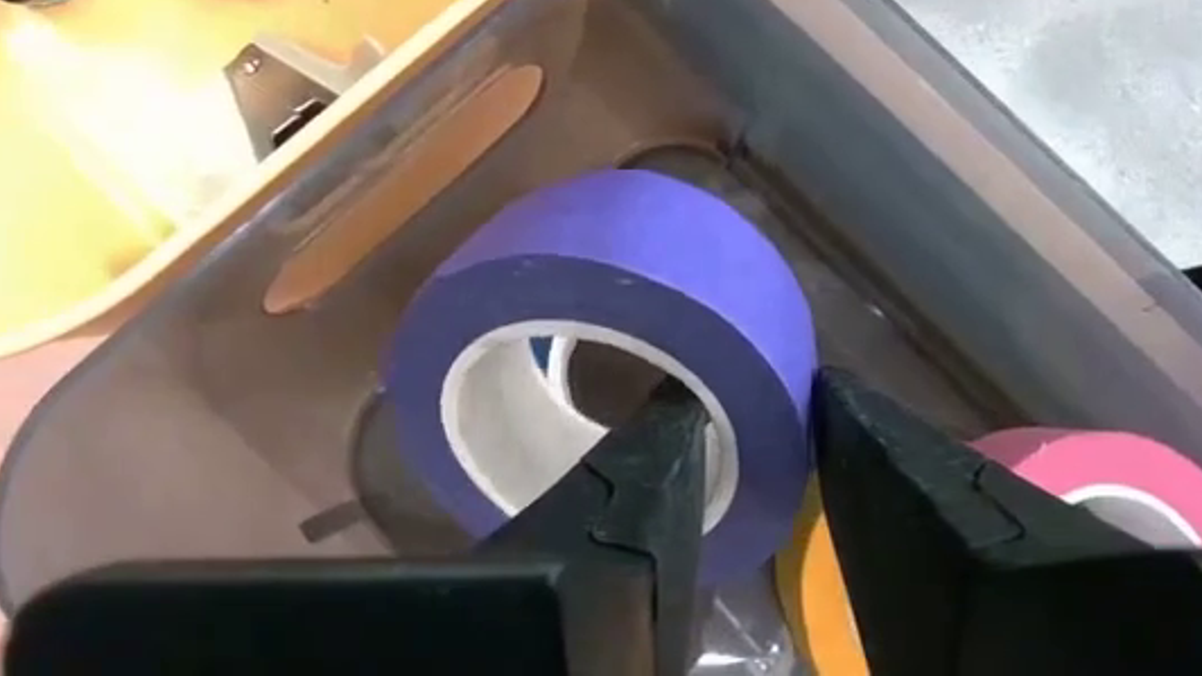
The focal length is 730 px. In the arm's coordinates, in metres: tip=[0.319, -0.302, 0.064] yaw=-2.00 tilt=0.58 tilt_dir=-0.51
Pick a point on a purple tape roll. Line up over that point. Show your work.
Purple tape roll: pixel (620, 324)
Where the gripper would land: (771, 391)
Gap right in the image ≈ -0.022 m
Gap up in the image ≈ 0.007 m
Image right, in the arm's axes = (cos(yaw), sin(yaw)) = (cos(-2.00), sin(-2.00)) = (-0.416, -0.909)
Image up, in the arm's axes = (-sin(yaw), cos(yaw)) = (0.909, -0.416)
Move = gap right × image right + gap up × image up = -0.022 × (-0.416, -0.909) + 0.007 × (0.909, -0.416) = (0.016, 0.017) m
Goal = tip + move = (0.319, -0.302) + (0.016, 0.017) = (0.335, -0.285) m
Length of the move = √(0.016² + 0.017²) = 0.023 m
Lined up already (within 0.02 m)? 0.023 ≥ 0.02, so no
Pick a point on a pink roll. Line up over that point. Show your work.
Pink roll: pixel (1115, 478)
Where the gripper would land: (771, 391)
Gap right in the image ≈ 0.062 m
Gap up in the image ≈ -0.013 m
Image right, in the arm's axes = (cos(yaw), sin(yaw)) = (cos(-2.00), sin(-2.00)) = (-0.416, -0.909)
Image up, in the arm's axes = (-sin(yaw), cos(yaw)) = (0.909, -0.416)
Move = gap right × image right + gap up × image up = 0.062 × (-0.416, -0.909) + (-0.013) × (0.909, -0.416) = (-0.038, -0.051) m
Goal = tip + move = (0.319, -0.302) + (-0.038, -0.051) = (0.281, -0.353) m
Length of the move = √((-0.038)² + (-0.051)²) = 0.064 m
Lined up already (within 0.02 m)? 0.064 ≥ 0.02, so no
